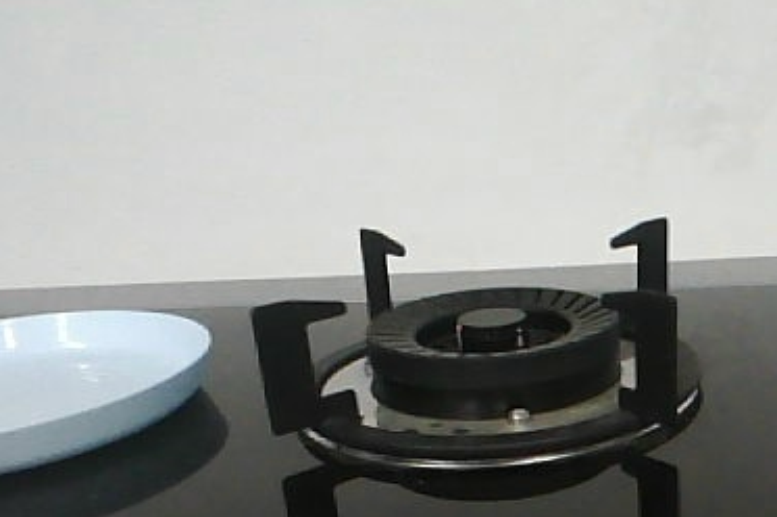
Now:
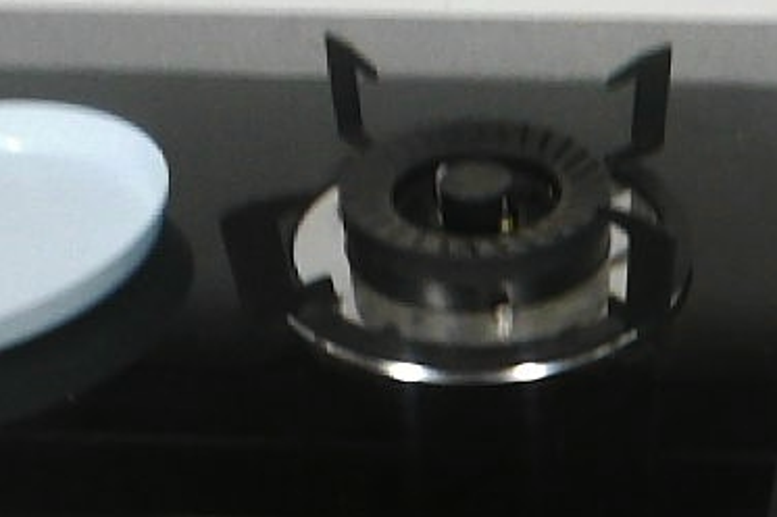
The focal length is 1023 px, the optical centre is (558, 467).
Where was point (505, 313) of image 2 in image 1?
[520, 415]
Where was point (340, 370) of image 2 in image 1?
[358, 469]
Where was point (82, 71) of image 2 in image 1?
hidden
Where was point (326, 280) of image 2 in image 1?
[347, 392]
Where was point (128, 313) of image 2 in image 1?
[160, 445]
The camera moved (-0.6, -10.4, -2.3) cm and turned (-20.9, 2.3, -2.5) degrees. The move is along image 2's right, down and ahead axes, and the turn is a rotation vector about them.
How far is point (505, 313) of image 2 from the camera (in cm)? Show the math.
Match in image 1: (520, 415)
Lens distortion: small
Corrected for the turn = (520, 415) rotated by (20.9, -2.3, 2.5) degrees = (484, 12)
Shift in y = 12 − 313 = -301 px
Pixels from centre = 12 − 467 = -455 px
Depth = (focal length × move down − pixels from centre × move ahead) / shift = (1023 × (-10.4) − (-455) × (-2.3)) / (-301) = (-10639.2 − 1046.5) / (-301) = -11685.7 / (-301) = 38.8 cm
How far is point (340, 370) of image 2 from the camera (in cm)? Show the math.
Match in image 1: (358, 469)
Lens distortion: small
Corrected for the turn = (358, 469) rotated by (20.9, -2.3, 2.5) degrees = (307, 66)
Shift in y = 66 − 370 = -304 px
Pixels from centre = 66 − 467 = -401 px
Depth = (focal length × move down − pixels from centre × move ahead) / shift = (1023 × (-10.4) − (-401) × (-2.3)) / (-304) = (-10639.2 − 922.3) / (-304) = -11561.5 / (-304) = 38.0 cm
